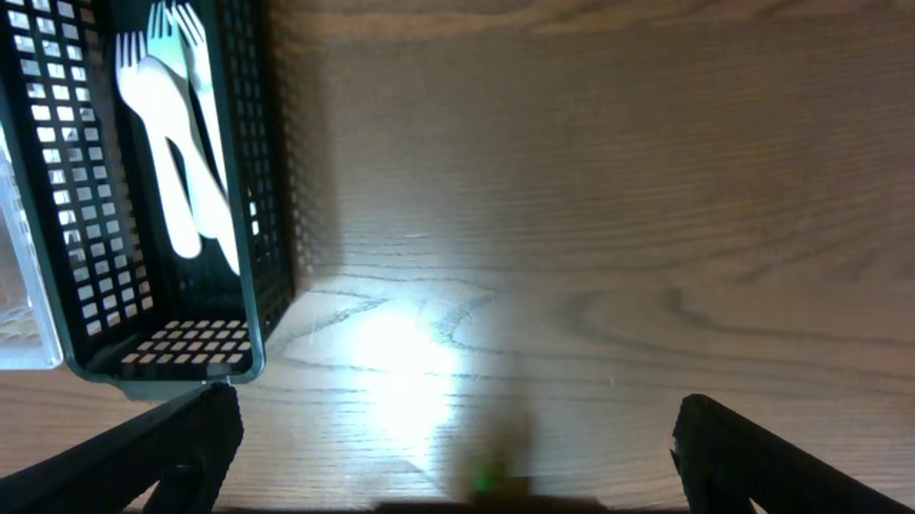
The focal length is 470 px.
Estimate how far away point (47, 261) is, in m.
0.266
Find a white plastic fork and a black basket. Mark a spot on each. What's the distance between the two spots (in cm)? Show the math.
White plastic fork: at (129, 42), depth ~ 30.9 cm
Black basket: at (166, 321), depth ~ 35.7 cm
Difference across the image ~ 19.6 cm
Depth difference = 35.7 - 30.9 = 4.8 cm
Distance = sqrt(difference across the image**2 + depth difference**2) = sqrt(19.6**2 + 4.8**2) = 20.2 cm
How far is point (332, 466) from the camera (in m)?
0.398
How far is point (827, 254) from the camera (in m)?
0.327
